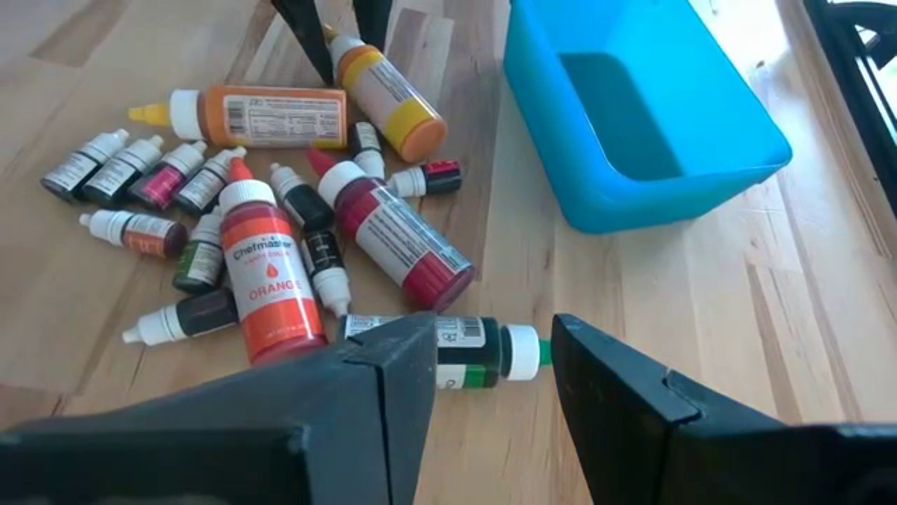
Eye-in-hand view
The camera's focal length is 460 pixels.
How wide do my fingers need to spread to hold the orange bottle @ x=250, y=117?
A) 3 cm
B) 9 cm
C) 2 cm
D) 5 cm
A
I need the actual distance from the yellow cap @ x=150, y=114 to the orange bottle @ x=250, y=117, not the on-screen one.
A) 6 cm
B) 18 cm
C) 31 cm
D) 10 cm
A
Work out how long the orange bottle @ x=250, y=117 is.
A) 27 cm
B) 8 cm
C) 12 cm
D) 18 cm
C
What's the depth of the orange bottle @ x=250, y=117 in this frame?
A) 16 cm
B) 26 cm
B
